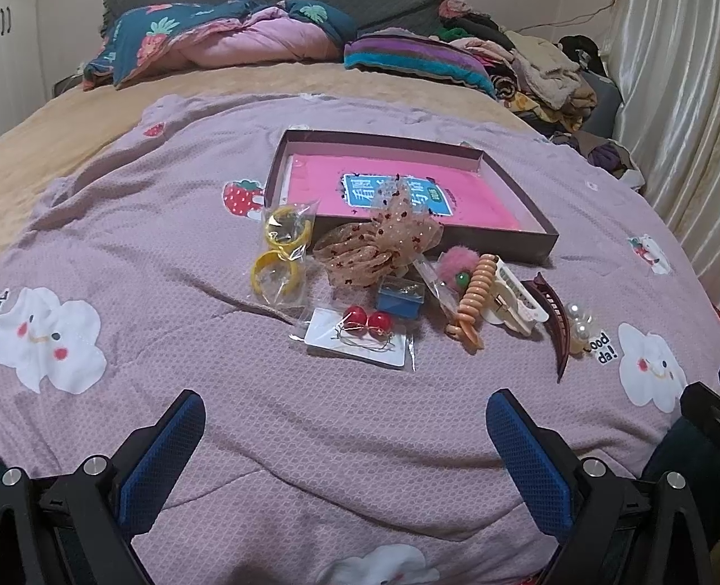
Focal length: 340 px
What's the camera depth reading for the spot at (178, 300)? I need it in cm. approx. 24.4 centimeters
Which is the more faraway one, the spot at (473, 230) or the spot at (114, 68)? the spot at (114, 68)
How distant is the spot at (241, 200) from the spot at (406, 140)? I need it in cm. approx. 26.0 centimeters
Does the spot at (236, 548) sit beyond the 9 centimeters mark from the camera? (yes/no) yes
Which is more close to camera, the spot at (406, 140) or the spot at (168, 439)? the spot at (168, 439)
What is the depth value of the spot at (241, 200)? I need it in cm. approx. 35.4 centimeters
